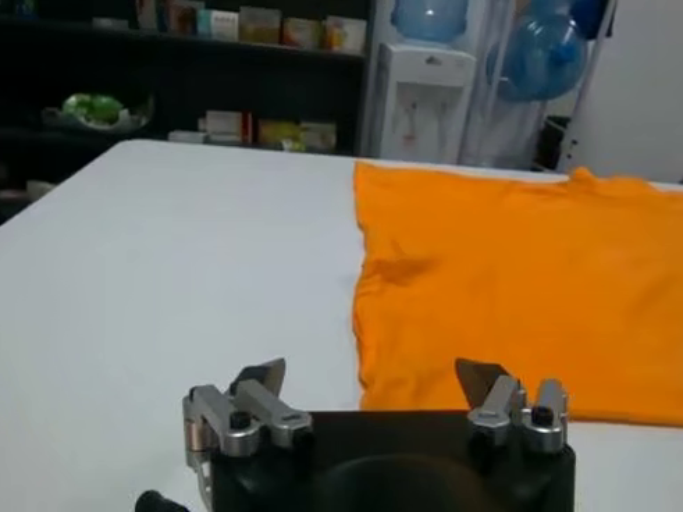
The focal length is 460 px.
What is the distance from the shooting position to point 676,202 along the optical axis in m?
0.618

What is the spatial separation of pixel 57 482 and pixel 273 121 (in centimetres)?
180.2

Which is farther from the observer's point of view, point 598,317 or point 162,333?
point 598,317

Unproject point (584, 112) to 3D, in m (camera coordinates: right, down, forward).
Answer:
(1.079, -0.636, 1.990)

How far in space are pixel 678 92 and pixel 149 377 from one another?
8.060ft

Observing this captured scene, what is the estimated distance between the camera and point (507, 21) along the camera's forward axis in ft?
5.062

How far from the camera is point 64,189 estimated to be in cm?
48.9

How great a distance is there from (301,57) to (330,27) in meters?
0.211

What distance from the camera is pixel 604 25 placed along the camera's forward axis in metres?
1.506

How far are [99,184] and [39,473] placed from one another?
1.195 feet

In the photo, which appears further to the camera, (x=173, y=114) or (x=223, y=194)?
(x=173, y=114)

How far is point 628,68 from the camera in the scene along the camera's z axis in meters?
1.911

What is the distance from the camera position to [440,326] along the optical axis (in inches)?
13.14

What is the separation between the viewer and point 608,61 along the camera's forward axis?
1.896 meters

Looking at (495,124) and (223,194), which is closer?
(223,194)

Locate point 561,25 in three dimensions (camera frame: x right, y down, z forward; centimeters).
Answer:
(75.6, -79.0, 154.5)

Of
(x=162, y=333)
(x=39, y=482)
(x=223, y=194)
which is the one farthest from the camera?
(x=223, y=194)

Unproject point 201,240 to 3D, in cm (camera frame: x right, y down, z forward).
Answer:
(-12.9, -1.5, 42.4)

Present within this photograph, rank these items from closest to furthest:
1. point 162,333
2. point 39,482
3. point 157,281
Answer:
point 39,482 < point 162,333 < point 157,281

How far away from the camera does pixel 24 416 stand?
24.6 centimetres

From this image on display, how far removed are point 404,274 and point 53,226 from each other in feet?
1.055

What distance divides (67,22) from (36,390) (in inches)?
67.77

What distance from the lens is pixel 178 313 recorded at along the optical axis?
33.0 cm
